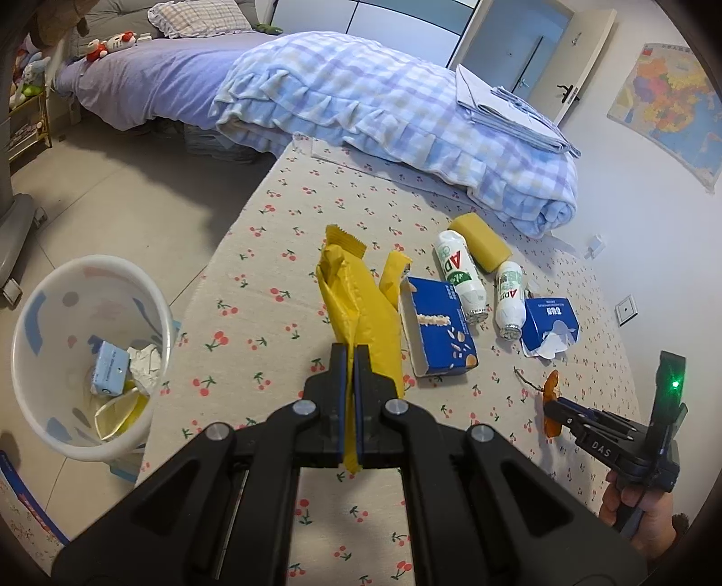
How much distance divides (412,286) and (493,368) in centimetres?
12.6

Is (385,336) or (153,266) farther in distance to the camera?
(153,266)

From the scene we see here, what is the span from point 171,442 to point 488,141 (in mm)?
516

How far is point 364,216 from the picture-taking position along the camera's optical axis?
32.8cm

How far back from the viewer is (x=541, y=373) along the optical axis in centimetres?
26.8

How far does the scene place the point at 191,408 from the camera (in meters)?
0.149

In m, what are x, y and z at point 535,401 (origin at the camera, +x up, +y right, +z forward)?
(-0.132, 0.208, 0.240)

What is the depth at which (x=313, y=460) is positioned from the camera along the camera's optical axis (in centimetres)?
6.5

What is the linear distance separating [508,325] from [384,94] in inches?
14.78

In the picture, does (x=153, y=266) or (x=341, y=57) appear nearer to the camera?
(x=341, y=57)

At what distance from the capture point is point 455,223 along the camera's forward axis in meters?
0.347

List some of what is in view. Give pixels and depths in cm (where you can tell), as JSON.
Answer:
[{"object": "cherry-print bedsheet", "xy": [271, 280], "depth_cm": 23.3}, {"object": "yellow sponge", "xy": [481, 241], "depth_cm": 33.2}, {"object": "long yellow wrapper", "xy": [357, 298], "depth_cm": 13.6}, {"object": "white bin", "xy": [90, 262]}, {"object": "blue snack box", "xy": [445, 329], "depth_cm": 22.9}, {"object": "torn blue box", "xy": [551, 320], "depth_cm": 28.1}]

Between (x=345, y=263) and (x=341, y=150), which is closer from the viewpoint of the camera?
(x=345, y=263)

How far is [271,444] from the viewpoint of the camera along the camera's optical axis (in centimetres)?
6.1

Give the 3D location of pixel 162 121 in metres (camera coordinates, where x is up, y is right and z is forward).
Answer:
(0.657, -0.759, 0.786)

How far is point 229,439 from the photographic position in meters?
0.062

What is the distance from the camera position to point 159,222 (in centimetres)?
59.2

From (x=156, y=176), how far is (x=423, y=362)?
922 mm
